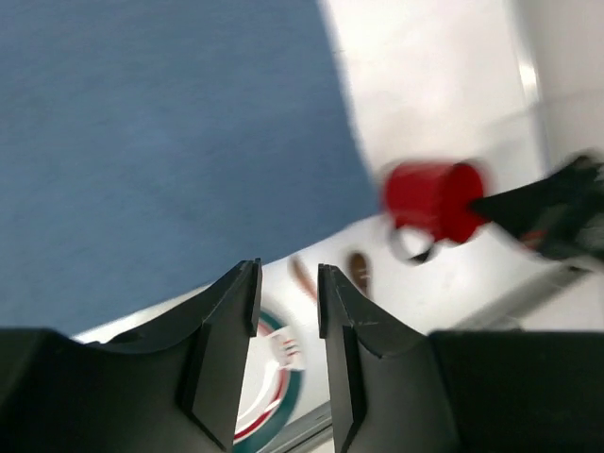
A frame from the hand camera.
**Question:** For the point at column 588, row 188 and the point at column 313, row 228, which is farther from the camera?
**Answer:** The point at column 313, row 228

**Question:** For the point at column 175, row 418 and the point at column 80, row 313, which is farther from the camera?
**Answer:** The point at column 80, row 313

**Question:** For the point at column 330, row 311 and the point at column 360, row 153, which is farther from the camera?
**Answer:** The point at column 360, row 153

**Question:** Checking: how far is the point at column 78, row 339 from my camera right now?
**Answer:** 368mm

